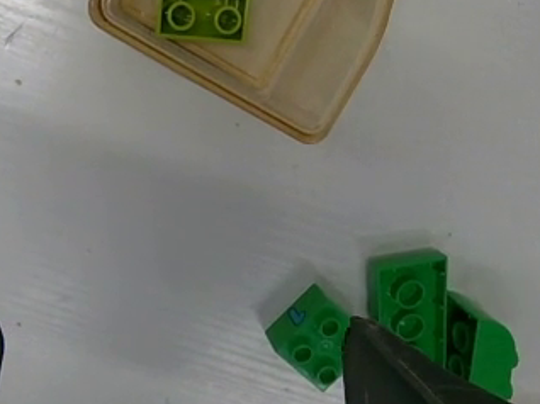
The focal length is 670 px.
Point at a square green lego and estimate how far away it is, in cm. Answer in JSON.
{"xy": [406, 291], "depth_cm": 28.9}
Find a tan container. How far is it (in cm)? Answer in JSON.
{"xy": [318, 16], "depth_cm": 25.3}
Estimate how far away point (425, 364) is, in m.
0.112
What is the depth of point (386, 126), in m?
0.271
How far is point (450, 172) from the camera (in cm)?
28.2
